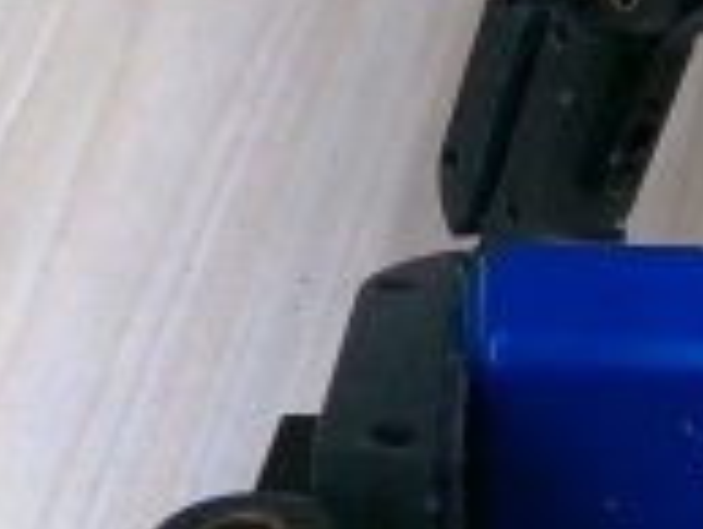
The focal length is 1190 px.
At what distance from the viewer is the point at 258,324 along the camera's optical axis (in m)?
0.22

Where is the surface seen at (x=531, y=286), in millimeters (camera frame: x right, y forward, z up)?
(12, 80, -2)

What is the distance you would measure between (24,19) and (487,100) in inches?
4.90

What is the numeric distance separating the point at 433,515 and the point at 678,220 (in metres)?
0.16

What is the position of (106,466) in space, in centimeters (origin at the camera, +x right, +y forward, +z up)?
(-4.2, 21.6, -3.6)

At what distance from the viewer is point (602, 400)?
76 millimetres

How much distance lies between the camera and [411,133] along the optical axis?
237 millimetres

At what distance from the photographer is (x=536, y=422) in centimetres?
7.7

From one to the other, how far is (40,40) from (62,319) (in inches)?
2.56

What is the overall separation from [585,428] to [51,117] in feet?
0.64

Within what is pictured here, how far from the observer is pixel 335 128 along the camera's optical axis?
24.1 cm

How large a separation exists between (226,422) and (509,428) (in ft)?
0.47

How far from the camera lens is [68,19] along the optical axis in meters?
0.26

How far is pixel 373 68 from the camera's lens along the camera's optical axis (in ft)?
0.81

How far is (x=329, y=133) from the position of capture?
0.24 metres

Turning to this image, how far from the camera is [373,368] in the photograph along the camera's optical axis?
0.08 metres

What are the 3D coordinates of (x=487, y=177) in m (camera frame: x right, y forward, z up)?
(0.022, 0.185, 0.013)
